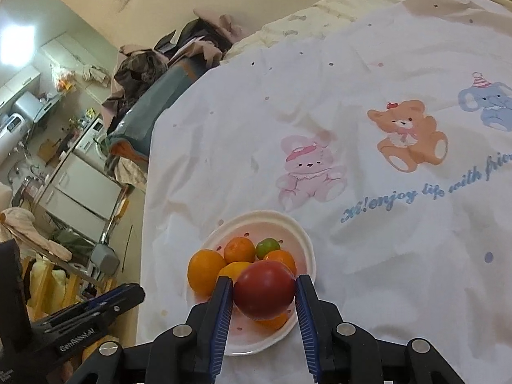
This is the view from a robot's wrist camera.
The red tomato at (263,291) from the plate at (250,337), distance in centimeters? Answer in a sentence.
It comes to 19.4 cm.
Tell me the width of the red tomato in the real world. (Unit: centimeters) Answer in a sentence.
It measures about 3.2 cm.
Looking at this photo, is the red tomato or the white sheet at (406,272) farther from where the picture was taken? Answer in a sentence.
The white sheet is deeper.
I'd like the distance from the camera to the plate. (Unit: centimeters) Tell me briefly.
27.7 cm.
